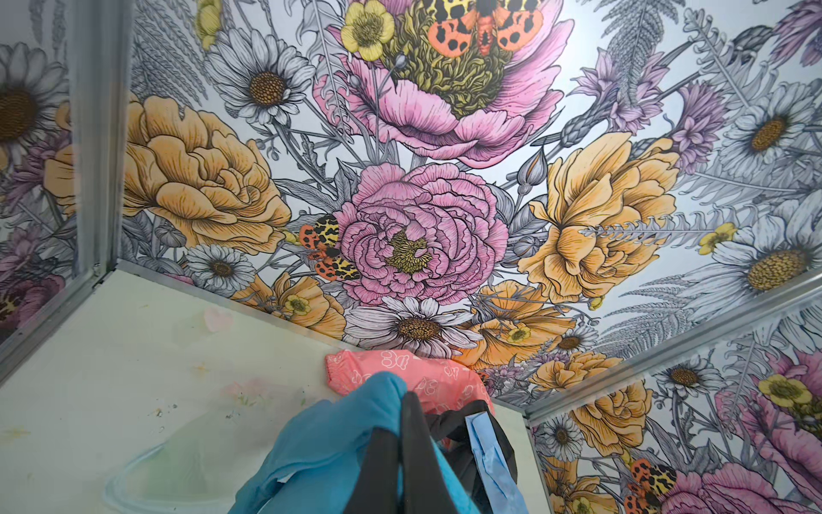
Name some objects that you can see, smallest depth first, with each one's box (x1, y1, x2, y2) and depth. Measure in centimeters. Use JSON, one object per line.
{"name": "light blue cloth", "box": [465, 412, 528, 514], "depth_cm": 50.1}
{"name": "black cloth", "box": [426, 400, 518, 514], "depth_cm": 57.9}
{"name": "pink printed cloth", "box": [325, 350, 494, 414], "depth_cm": 71.0}

